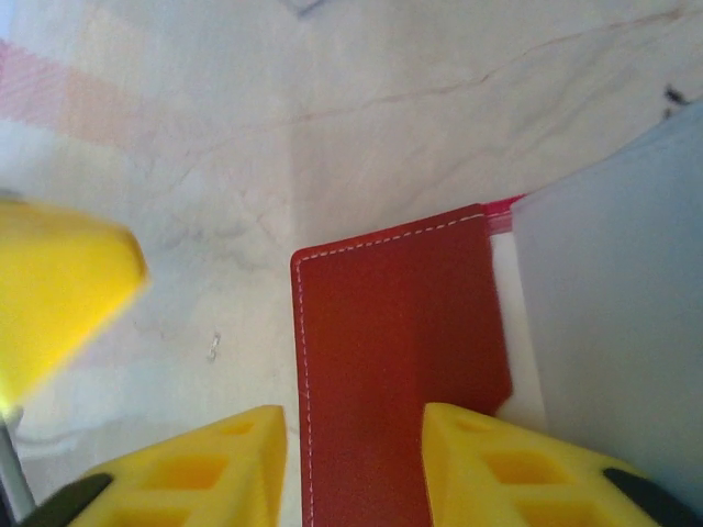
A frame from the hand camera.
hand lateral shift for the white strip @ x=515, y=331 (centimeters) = 3.5 to the right
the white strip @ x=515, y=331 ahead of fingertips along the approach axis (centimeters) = 0.9
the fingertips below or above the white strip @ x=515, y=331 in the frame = below
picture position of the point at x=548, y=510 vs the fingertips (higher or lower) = lower
